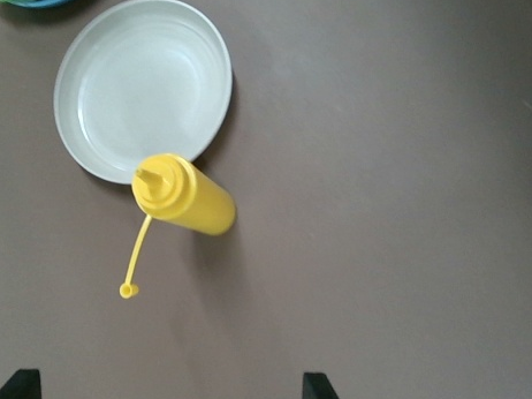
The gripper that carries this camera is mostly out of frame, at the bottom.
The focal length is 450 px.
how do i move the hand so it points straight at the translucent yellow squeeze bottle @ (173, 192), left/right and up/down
Left: 0.4 inches, then up: 2.4 inches.
